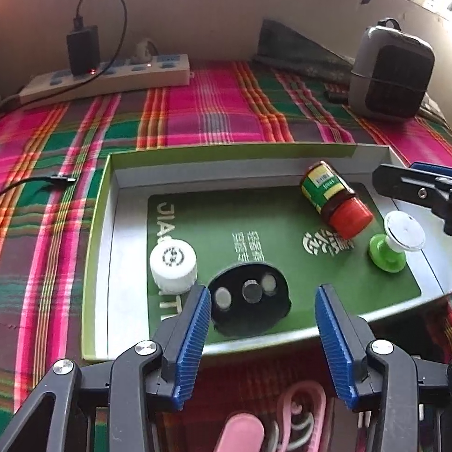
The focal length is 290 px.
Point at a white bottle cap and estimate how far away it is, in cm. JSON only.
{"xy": [173, 263], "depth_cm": 15.3}
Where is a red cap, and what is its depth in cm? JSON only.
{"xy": [352, 216], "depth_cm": 19.4}
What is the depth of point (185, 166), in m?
0.210
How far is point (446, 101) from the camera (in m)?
0.567
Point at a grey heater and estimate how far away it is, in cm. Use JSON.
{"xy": [392, 74], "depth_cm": 30.9}
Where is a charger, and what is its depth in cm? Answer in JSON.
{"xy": [83, 50], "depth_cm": 28.3}
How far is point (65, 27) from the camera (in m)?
0.304
